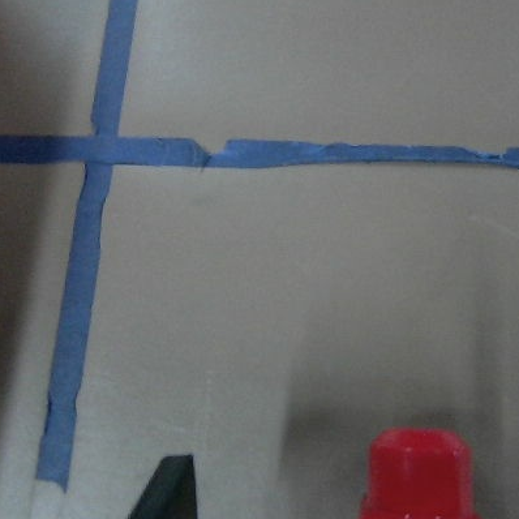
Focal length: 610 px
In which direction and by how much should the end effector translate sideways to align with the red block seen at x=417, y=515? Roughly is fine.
9 mm to the right.
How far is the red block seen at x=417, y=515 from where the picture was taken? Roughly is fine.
145 mm.
